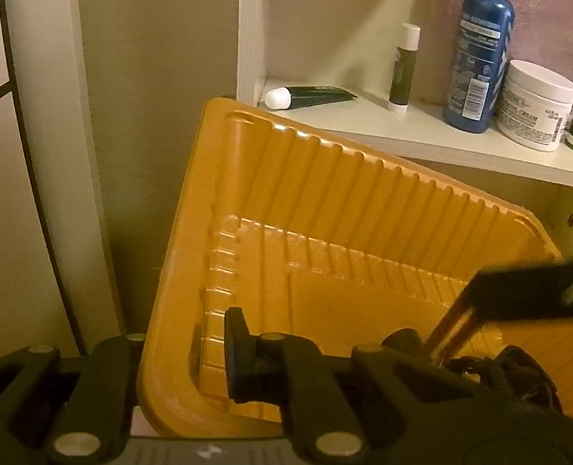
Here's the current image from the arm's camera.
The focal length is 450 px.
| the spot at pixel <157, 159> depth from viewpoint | 41.9 centimetres. |
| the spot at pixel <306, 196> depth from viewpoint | 28.1 centimetres. |
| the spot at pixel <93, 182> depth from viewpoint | 39.3 centimetres. |
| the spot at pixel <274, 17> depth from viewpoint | 33.3 centimetres. |
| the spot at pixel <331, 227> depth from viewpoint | 29.3 centimetres. |
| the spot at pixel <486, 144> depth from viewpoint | 31.1 centimetres. |
